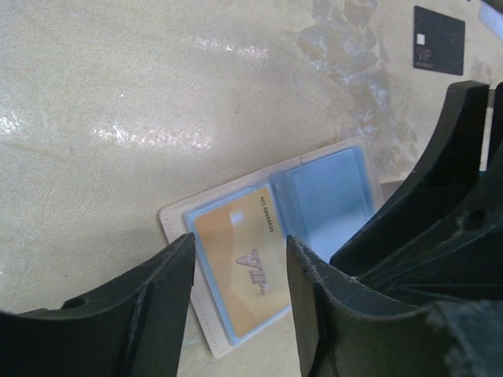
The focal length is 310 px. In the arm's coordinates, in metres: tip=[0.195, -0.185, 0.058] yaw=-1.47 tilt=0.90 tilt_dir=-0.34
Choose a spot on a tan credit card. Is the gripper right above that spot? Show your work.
Tan credit card: at (240, 235)
Where the gripper would land: (206, 227)
Offset right in the image ≈ 0.023 m
Offset up in the image ≈ -0.007 m
Image right, in the arm's axes = (cos(yaw), sin(yaw)) = (cos(-1.47), sin(-1.47)) = (0.101, -0.995)
Image up, in the arm's axes = (-sin(yaw), cos(yaw)) = (0.995, 0.101)
Move = offset right × image right + offset up × image up = 0.023 × (0.101, -0.995) + (-0.007) × (0.995, 0.101) = (-0.005, -0.024) m
New position = tip + move = (0.195, -0.185) + (-0.005, -0.024) = (0.190, -0.209) m
Distance to move = √((-0.005)² + (-0.024)²) = 0.025 m
Lined up (within 0.02 m)? 0.025 ≥ 0.02, so no
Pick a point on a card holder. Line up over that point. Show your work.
Card holder: at (317, 196)
Where the gripper would land: (206, 227)
Offset right in the image ≈ 0.085 m
Offset up in the image ≈ 0.017 m
Image right, in the arm's axes = (cos(yaw), sin(yaw)) = (cos(-1.47), sin(-1.47)) = (0.101, -0.995)
Image up, in the arm's axes = (-sin(yaw), cos(yaw)) = (0.995, 0.101)
Move = offset right × image right + offset up × image up = 0.085 × (0.101, -0.995) + 0.017 × (0.995, 0.101) = (0.026, -0.083) m
New position = tip + move = (0.195, -0.185) + (0.026, -0.083) = (0.221, -0.268) m
Distance to move = √(0.026² + (-0.083)²) = 0.087 m
Lined up to begin with (within 0.02 m)? 0.087 ≥ 0.02, so no
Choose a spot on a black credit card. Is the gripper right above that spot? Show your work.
Black credit card: at (438, 33)
Where the gripper would land: (206, 227)
Offset right in the image ≈ 0.231 m
Offset up in the image ≈ 0.169 m
Image right, in the arm's axes = (cos(yaw), sin(yaw)) = (cos(-1.47), sin(-1.47)) = (0.101, -0.995)
Image up, in the arm's axes = (-sin(yaw), cos(yaw)) = (0.995, 0.101)
Move = offset right × image right + offset up × image up = 0.231 × (0.101, -0.995) + 0.169 × (0.995, 0.101) = (0.191, -0.213) m
New position = tip + move = (0.195, -0.185) + (0.191, -0.213) = (0.386, -0.398) m
Distance to move = √(0.191² + (-0.213)²) = 0.286 m
Lined up (within 0.02 m)? 0.286 ≥ 0.02, so no
